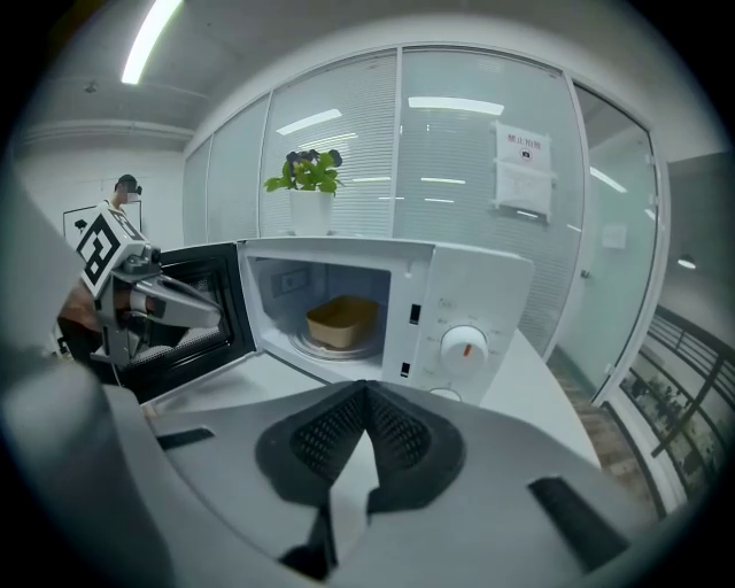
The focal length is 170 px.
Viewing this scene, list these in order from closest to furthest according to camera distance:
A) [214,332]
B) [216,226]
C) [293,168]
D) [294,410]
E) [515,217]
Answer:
[294,410] → [293,168] → [214,332] → [515,217] → [216,226]

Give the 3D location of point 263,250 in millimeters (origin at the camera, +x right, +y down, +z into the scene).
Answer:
(-173, -70, 254)

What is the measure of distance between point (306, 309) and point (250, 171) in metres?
1.468

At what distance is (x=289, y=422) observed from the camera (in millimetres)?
53

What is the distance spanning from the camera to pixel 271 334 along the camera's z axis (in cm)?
34.9

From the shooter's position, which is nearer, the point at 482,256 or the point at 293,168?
the point at 482,256

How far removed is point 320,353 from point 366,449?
0.175 m

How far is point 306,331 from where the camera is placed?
0.362 metres

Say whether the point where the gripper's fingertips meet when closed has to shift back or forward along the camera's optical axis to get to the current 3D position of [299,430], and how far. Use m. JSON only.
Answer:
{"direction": "back", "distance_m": 0.057}

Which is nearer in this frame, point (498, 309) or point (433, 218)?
point (498, 309)

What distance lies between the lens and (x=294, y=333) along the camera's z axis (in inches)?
14.04

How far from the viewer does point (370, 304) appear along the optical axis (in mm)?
417

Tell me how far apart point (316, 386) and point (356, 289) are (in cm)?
30.7

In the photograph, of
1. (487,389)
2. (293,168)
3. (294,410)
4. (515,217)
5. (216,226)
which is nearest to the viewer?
(294,410)

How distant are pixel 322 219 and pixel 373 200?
768 mm

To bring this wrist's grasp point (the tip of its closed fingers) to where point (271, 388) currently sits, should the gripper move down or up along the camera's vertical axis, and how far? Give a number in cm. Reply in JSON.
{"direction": "down", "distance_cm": 11.7}

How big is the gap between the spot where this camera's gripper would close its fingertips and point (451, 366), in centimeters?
8.2

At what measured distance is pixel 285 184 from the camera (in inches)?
9.57

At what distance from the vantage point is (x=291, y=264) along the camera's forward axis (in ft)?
1.351

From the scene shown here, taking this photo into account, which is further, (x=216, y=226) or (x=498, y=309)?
(x=216, y=226)

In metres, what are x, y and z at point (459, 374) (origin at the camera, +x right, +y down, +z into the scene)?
(0.080, 0.071, 0.133)

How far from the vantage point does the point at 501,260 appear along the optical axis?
108mm

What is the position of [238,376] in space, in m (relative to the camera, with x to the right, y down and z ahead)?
(-0.257, 0.163, 0.275)

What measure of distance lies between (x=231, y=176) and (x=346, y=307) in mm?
1829

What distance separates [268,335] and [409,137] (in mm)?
1103

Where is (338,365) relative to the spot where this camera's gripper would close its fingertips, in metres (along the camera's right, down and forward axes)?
(-0.045, 0.069, 0.171)

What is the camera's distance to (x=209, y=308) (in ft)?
0.501
